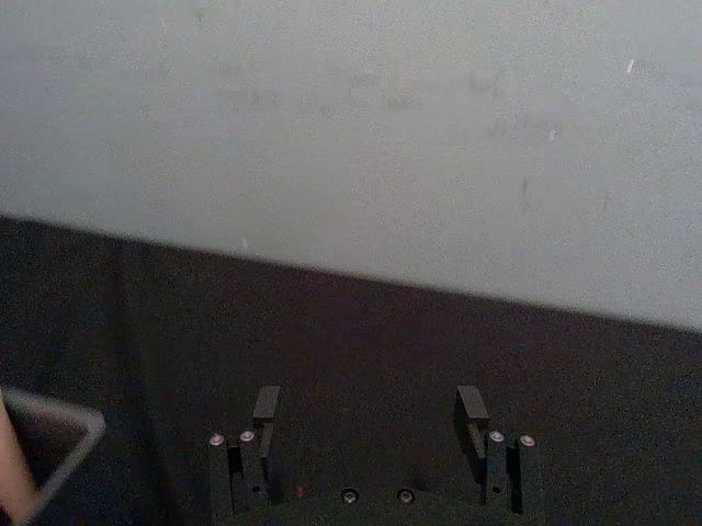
Looking at this photo, what's the depth of the holder at <55, 438>, in cm? A rough figure will do. Number only.
15
How far is the point at <279, 122> from where the picture was taken, in cm? A rough figure will do. Number only.
37
How much more remote from the camera is the point at <247, 290> than the point at <427, 103>, in cm? A rough figure will do. Number only.
6
How far does the camera sit from the point at <407, 159>, in cm? A rough figure will do. Number only.
36
